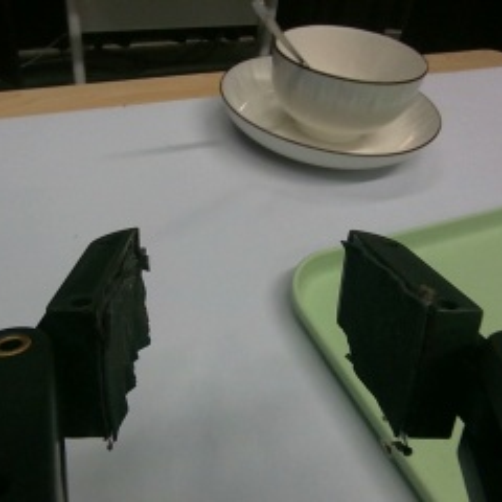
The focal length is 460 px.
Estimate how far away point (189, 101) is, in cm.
42.3
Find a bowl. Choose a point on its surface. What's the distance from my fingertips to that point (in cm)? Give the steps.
Where the fingertips would meet: pixel (239, 281), depth ≈ 11.4 cm
Bowl: pixel (344, 95), depth ≈ 31.1 cm
Forward = object depth - fingertip depth = 31.1 - 11.4 = 19.7 cm
Right of the fingertips ≈ 8.9 cm
Down from the fingertips ≈ -11.5 cm
Total distance = sqrt(forward^2 + right^2 + down^2) = sqrt(19.7^2 + 8.9^2 + (-11.5)^2) = 24.5 cm
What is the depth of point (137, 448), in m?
0.188
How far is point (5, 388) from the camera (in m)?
0.062
